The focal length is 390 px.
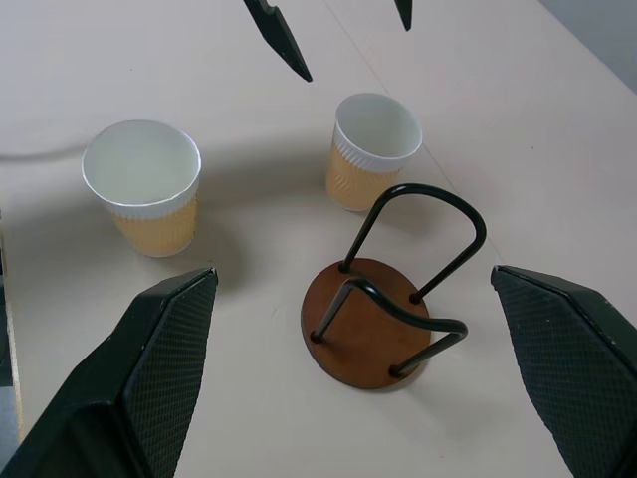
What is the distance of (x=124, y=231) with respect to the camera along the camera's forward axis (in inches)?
10.77

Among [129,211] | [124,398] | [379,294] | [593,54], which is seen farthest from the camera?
[593,54]

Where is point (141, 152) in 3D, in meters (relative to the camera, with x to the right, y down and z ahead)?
(-0.122, -0.060, 0.281)

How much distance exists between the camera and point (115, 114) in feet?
1.230

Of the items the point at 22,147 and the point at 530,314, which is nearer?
the point at 530,314

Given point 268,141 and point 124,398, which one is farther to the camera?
point 268,141

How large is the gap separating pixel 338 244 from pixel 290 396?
0.136 meters

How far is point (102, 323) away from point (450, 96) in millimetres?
452

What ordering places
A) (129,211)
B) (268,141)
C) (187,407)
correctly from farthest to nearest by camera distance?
(268,141), (129,211), (187,407)

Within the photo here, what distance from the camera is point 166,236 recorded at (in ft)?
0.924

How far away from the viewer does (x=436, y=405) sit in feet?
0.989

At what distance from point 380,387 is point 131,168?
9.65 inches

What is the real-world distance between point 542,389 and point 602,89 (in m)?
0.669

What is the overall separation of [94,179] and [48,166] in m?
0.121

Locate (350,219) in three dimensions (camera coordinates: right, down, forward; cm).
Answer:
(3.7, -1.6, 37.0)

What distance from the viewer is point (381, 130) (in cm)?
34.8

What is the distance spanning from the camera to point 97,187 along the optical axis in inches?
9.91

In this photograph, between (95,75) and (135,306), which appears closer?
(135,306)

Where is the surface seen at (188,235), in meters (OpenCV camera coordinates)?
(-0.096, -0.001, 0.308)

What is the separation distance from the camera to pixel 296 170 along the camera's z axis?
15.10 inches

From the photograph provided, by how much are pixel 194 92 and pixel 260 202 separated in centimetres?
14.8

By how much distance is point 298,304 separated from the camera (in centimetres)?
32.0

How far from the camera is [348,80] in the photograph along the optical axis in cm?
46.3
